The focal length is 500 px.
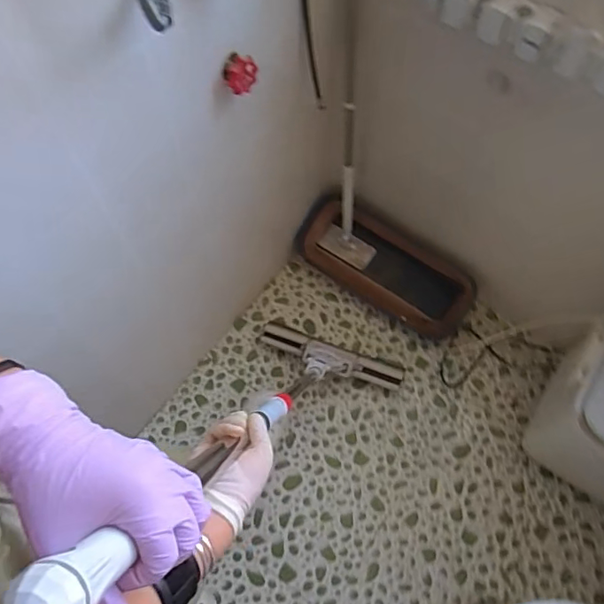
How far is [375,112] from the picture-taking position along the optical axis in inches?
41.83

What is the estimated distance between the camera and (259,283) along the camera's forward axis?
1399 mm

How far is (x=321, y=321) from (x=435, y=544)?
60.7cm

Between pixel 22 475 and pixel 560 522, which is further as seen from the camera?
pixel 560 522

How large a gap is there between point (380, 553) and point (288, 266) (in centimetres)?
77.4

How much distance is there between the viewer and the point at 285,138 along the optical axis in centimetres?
104.4

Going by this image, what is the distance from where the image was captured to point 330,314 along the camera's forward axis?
1.395 meters

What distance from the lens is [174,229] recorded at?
3.043 ft

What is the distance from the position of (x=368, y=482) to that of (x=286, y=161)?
776mm

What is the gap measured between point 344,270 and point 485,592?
0.853 m

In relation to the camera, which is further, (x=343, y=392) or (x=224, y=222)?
(x=343, y=392)

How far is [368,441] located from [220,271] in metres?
0.551

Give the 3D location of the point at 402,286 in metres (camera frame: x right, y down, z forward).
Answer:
(0.285, -0.045, 1.408)

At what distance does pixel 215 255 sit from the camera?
1108mm

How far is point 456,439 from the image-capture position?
1.244 m

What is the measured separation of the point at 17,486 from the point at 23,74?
0.433 meters

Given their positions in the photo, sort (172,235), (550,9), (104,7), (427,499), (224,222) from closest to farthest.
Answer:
(104,7), (550,9), (172,235), (224,222), (427,499)

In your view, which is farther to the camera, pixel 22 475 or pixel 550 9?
pixel 550 9

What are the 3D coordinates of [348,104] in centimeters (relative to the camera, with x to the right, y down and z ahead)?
(9.9, -41.9, 105.2)

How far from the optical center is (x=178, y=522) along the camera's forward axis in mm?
292

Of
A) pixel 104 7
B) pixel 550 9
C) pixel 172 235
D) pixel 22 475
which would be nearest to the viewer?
pixel 22 475

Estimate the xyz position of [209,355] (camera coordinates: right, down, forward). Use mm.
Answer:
(-242, 140, 1348)

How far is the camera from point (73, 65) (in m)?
0.566
